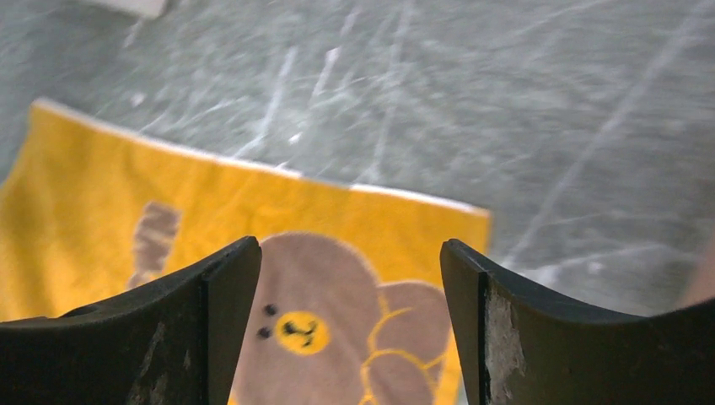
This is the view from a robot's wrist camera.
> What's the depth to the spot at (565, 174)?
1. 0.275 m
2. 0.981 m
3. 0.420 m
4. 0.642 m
1.
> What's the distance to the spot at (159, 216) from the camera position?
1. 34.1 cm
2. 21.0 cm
1.
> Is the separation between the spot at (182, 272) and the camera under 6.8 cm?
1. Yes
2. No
2.
